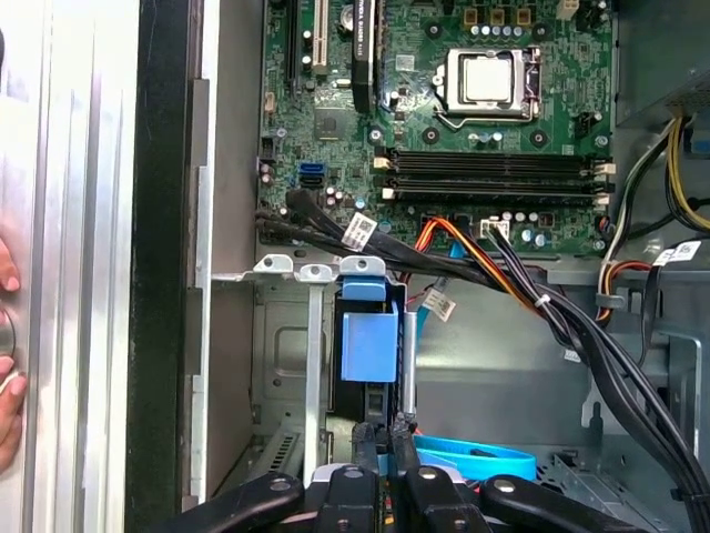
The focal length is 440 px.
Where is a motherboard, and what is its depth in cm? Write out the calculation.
Position in the image: (413, 111)
Opposite edges: (262, 127), (610, 127)
Apparent span = 610 - 262 = 348 px
Real span: about 24.4 cm
Depth = focal length * real span / apparent span = 440 * 24.4 / 348 = 30.9 cm
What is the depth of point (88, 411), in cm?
33.5
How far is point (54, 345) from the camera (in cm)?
33.5
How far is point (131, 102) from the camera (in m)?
0.334
